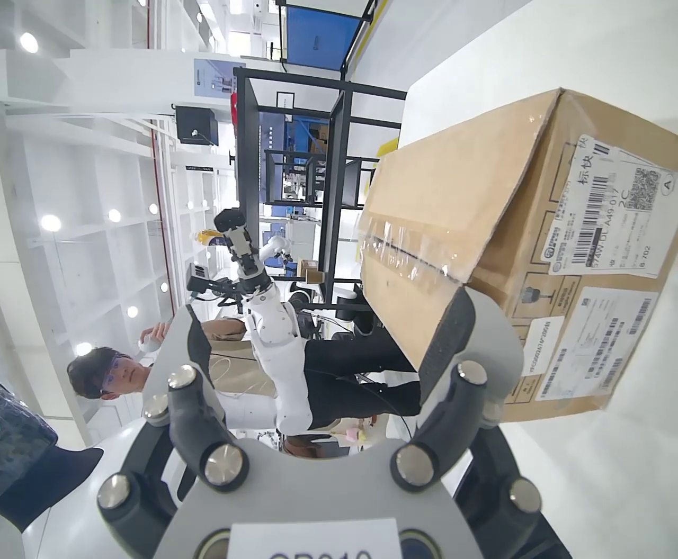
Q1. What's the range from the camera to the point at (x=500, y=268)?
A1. 17.5 centimetres from the camera.

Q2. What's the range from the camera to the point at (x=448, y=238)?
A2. 21.8 centimetres from the camera.

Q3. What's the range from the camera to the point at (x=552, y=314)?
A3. 18.0 centimetres from the camera.

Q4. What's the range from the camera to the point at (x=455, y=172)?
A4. 21.0 centimetres from the camera.

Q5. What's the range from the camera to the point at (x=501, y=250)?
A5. 17.5 centimetres from the camera.

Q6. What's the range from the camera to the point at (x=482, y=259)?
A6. 19.1 centimetres from the camera.

